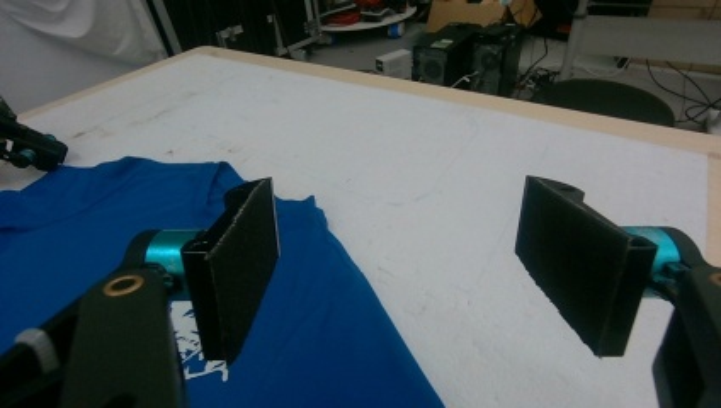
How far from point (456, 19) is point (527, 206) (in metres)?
2.479

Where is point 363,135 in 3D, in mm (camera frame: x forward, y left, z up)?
(416, -3, 77)

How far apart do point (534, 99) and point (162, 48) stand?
1.774 m

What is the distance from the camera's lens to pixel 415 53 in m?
1.634

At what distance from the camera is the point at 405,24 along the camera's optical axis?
2.796m

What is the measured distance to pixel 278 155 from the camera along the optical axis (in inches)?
15.75

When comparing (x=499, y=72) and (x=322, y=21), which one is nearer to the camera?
(x=499, y=72)

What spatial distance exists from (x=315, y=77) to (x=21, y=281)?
42.5 cm

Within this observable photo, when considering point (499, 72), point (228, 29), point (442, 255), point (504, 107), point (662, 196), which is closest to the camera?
point (442, 255)

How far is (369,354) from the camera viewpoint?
0.704 ft

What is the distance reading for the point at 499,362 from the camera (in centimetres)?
20.8

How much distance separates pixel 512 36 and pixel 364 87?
1.412 m

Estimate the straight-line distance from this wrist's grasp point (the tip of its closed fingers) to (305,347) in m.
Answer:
0.140

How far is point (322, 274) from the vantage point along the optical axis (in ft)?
0.848

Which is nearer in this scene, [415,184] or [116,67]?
[415,184]

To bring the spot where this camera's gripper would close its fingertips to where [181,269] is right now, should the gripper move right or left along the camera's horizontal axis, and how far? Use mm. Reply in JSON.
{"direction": "left", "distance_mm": 45}

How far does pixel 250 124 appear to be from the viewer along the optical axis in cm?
46.3

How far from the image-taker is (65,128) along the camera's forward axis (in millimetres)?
511

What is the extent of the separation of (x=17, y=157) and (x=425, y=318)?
0.462 meters

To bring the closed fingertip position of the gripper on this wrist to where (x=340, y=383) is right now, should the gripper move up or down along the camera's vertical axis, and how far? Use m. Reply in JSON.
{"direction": "down", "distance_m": 0.093}

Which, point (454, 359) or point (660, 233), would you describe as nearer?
point (660, 233)

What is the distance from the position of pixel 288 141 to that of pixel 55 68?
1862 millimetres

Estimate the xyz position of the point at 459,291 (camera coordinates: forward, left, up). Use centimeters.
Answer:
(24.7, -6.7, -5.9)

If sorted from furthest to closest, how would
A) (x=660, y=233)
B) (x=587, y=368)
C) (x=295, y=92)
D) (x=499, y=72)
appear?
(x=499, y=72)
(x=295, y=92)
(x=587, y=368)
(x=660, y=233)

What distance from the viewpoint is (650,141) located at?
35.5cm

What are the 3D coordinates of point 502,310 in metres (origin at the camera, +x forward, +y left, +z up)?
(0.234, -0.090, -0.068)

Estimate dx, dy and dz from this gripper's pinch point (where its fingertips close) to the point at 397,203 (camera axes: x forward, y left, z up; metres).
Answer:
(0.210, -0.023, 0.007)
